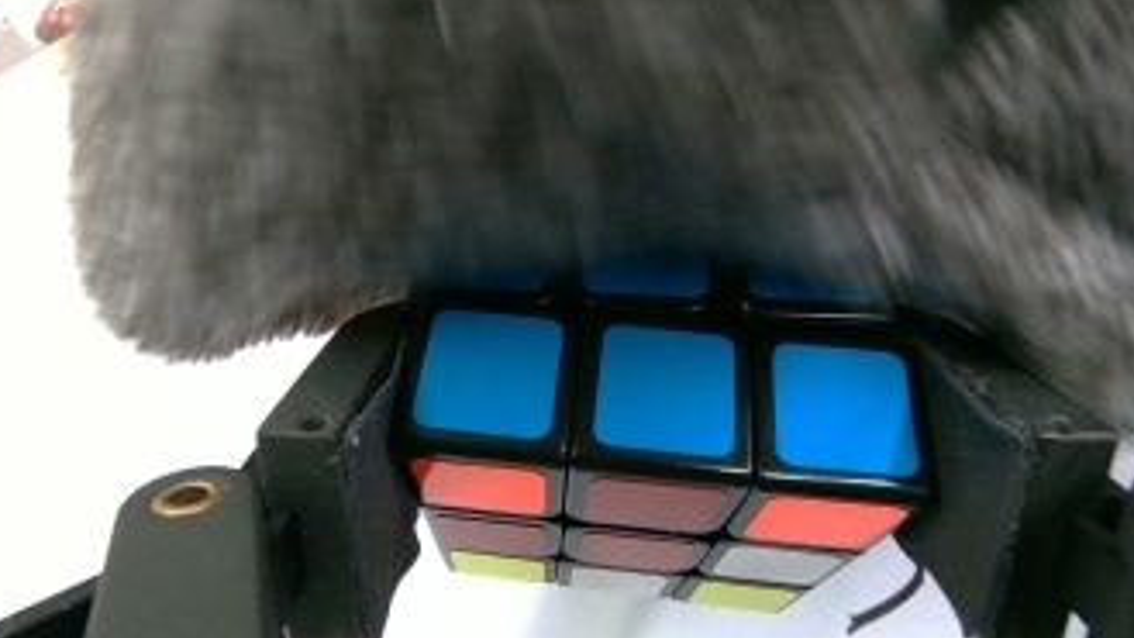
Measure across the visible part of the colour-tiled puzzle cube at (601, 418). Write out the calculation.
Physical size ≈ 5.8 cm
Edges: (408, 392), (927, 463)
Size in the image = √((927 − 408)² + (463 − 392)²) = 524 px
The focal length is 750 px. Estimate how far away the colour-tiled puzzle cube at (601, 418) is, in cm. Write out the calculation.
Distance = focal length × physical size ÷ size in the image = 750 × 5.8 ÷ 524 = 8.3 cm
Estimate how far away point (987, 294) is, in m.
0.087
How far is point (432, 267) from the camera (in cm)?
9.0
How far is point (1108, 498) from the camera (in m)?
0.069
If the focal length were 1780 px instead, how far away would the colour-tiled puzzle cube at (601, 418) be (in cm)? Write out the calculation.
Distance = focal length × physical size ÷ size in the image = 1780 × 5.8 ÷ 524 = 19.7 cm
